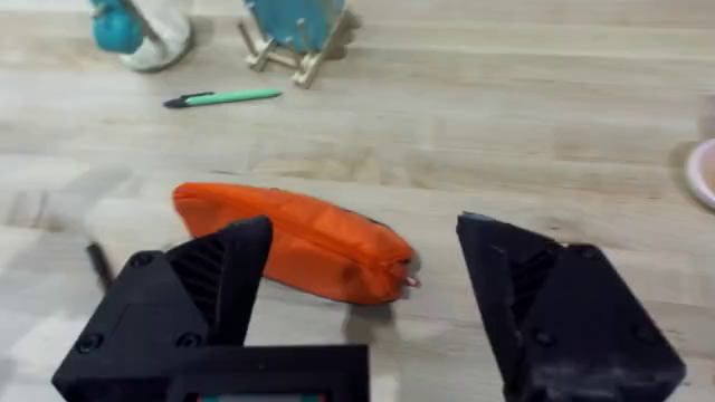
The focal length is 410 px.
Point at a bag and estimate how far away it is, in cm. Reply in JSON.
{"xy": [289, 241], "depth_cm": 34.9}
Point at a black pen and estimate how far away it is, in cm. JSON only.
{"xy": [99, 262], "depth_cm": 44.1}
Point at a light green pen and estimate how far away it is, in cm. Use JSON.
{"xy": [223, 99], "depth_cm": 49.9}
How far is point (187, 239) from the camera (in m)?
0.452
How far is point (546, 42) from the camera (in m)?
0.485
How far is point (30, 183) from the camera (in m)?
0.492
